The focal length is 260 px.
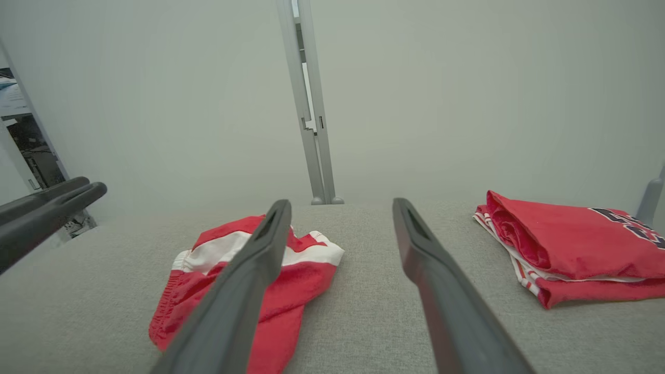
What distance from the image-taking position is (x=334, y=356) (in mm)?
229

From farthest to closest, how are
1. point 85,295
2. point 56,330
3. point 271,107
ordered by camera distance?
1. point 271,107
2. point 85,295
3. point 56,330

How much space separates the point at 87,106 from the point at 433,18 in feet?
3.691

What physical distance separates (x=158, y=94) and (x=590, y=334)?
1060 millimetres

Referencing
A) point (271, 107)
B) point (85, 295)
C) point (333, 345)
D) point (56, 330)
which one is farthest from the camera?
point (271, 107)

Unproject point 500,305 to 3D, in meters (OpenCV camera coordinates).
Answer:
(0.168, 0.120, 0.251)

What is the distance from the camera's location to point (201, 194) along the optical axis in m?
0.930

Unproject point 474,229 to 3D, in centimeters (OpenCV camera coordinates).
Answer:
(20.8, 6.4, 37.3)

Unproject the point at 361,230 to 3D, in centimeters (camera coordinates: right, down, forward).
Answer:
(4.8, 7.1, 40.5)

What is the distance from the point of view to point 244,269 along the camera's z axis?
0.077 metres

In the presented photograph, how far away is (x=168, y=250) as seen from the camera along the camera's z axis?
42.5 centimetres

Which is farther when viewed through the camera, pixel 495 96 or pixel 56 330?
pixel 495 96

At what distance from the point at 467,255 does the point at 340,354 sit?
198mm

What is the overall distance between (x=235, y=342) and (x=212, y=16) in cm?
85.6

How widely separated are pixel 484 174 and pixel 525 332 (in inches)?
24.29

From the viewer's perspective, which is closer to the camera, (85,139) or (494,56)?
(494,56)

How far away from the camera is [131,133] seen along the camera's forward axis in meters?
0.869

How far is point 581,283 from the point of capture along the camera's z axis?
24.0 cm

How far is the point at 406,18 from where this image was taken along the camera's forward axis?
2.043 ft

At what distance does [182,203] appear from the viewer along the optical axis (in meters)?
0.961

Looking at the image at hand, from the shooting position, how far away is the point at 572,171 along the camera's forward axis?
710 millimetres

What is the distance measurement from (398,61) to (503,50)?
0.834ft

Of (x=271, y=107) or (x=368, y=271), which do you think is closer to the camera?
(x=368, y=271)
